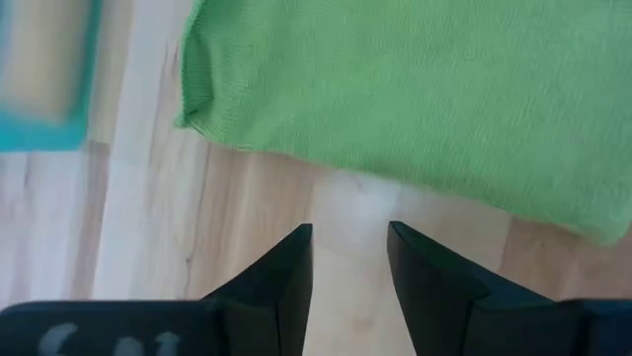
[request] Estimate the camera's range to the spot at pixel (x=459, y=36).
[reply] roughly 12.8 cm
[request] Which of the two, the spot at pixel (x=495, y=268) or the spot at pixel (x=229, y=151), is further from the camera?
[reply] the spot at pixel (x=229, y=151)
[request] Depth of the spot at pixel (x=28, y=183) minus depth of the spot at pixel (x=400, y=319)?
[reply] roughly 16.0 cm
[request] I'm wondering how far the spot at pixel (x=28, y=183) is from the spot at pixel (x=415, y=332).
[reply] roughly 37.8 cm
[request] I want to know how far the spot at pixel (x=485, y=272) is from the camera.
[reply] roughly 6.9 cm
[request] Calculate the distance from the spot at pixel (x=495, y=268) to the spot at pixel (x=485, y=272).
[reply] roughly 7.0 cm
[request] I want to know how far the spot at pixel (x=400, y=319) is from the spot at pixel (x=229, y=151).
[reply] roughly 12.9 cm
